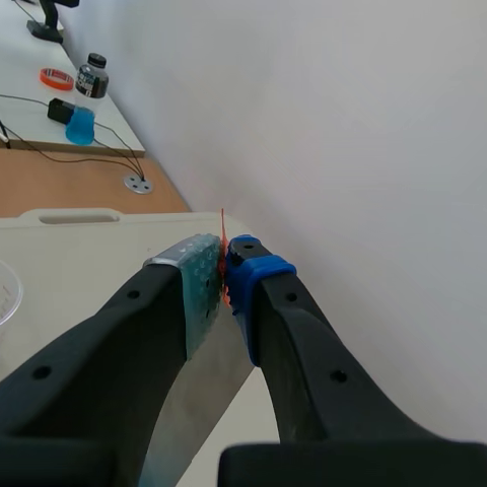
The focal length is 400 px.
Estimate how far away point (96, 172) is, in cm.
96.8
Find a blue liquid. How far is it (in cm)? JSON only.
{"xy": [79, 131], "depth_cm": 99.7}
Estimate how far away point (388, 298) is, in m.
0.662
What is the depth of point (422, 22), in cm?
58.3
